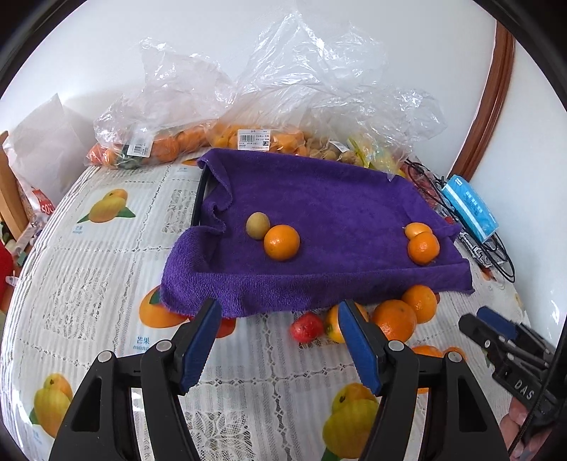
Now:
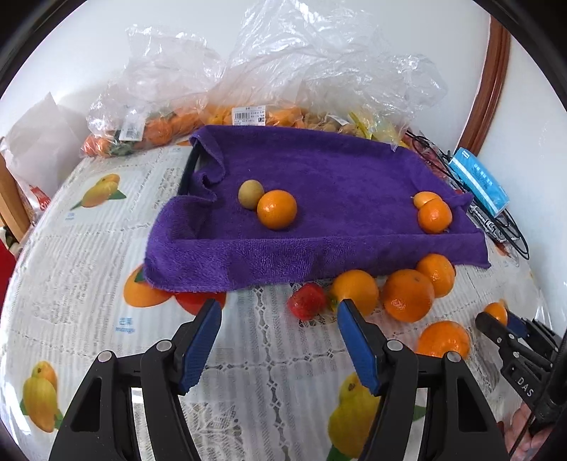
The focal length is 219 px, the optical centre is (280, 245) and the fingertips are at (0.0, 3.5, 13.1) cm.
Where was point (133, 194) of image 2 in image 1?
[143, 214]
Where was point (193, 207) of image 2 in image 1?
[205, 238]
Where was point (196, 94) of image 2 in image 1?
[207, 119]
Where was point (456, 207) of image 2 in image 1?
[445, 238]
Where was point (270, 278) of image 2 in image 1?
[275, 307]
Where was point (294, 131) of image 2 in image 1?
[297, 159]
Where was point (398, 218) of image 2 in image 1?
[390, 249]
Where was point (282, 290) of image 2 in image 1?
[284, 316]
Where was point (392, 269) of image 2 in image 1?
[381, 299]
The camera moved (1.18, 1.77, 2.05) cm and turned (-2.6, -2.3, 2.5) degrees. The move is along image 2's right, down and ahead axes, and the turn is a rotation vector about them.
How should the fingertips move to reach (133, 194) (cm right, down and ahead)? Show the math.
Same point in image 1: (143, 214)
Lens distortion: too large to triangulate
Depth: about 19.7 cm
Right of the camera: about -16.2 cm
Down from the camera: about -5.7 cm
From the fingertips = (right, down, depth) - fingertips = (-16.2, -5.7, 19.7) - (0.0, 3.5, 13.1) = (-16.2, -9.2, 6.6) cm
Between the fingers? no
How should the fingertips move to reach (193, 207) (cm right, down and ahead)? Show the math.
Same point in image 1: (205, 238)
Lens distortion: too large to triangulate
Depth: about 16.1 cm
Right of the camera: about -6.8 cm
Down from the camera: about -3.0 cm
From the fingertips = (right, down, depth) - fingertips = (-6.8, -3.0, 16.1) - (0.0, 3.5, 13.1) = (-6.8, -6.5, 3.0) cm
Between the fingers? no
